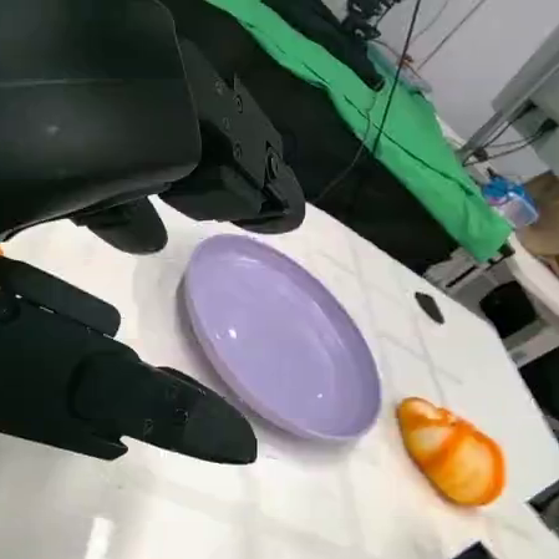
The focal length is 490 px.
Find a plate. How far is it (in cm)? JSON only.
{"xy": [278, 338], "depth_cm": 41.7}
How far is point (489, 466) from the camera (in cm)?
39.8
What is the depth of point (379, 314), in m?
0.578
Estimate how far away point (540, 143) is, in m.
1.235
